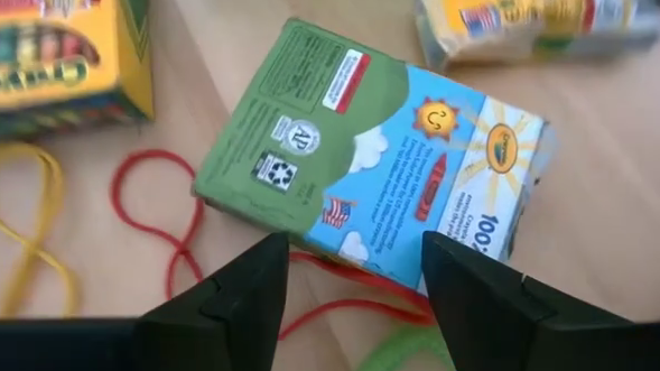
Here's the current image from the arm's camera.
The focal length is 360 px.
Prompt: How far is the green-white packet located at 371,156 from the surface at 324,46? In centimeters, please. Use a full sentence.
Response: The 3D distance between the green-white packet located at 371,156 and the surface at 324,46 comes to 4.4 cm.

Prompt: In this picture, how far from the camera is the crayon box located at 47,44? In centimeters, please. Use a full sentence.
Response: The z-distance from the camera to the crayon box located at 47,44 is 12.7 cm.

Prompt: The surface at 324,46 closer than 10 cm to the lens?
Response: no

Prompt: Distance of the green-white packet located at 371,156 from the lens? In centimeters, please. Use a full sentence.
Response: The green-white packet located at 371,156 has a depth from the camera of 11.7 cm.

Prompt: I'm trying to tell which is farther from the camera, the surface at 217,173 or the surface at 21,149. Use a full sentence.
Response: Of the surface at 217,173 and the surface at 21,149, the one sitting further away is the surface at 21,149.

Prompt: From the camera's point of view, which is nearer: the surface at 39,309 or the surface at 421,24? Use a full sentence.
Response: Weighing the surface at 39,309 against the surface at 421,24 for camera distance, the nearer is the surface at 39,309.

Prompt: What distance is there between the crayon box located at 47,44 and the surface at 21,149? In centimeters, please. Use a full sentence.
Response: The surface at 21,149 lies at a distance from the crayon box located at 47,44 of about 4.5 cm.

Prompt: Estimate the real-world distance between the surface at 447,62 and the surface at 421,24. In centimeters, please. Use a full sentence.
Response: A string stretched from the surface at 447,62 to the surface at 421,24 would measure 2.1 cm.

